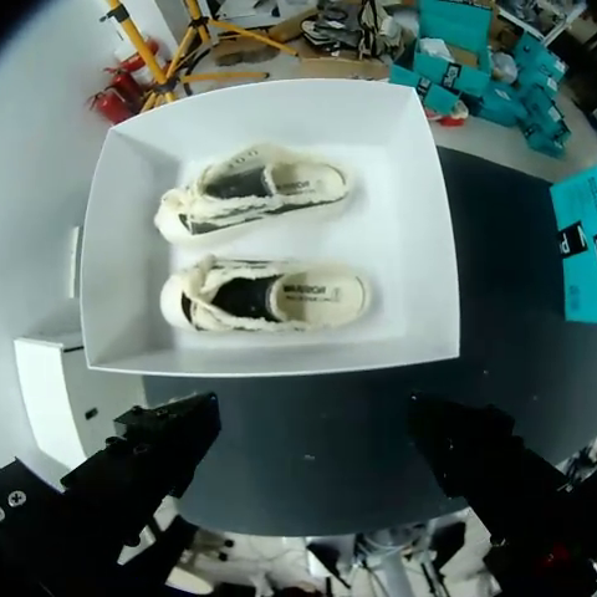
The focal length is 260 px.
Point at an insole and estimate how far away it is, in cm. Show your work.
Location: (327, 297)
Endpoints: (321, 271), (321, 325)
Size in the image = 325 - 271 = 54 px
True size: about 6.4 cm
Distance from the camera = focal length * true size / size in the image = 260 * 6.4 / 54 = 30.8 cm
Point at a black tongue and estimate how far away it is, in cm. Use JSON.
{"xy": [243, 297], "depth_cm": 27.1}
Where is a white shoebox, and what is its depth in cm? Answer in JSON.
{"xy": [367, 124], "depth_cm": 29.0}
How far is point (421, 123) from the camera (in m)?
0.215
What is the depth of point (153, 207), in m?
0.323
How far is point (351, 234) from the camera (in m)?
0.343
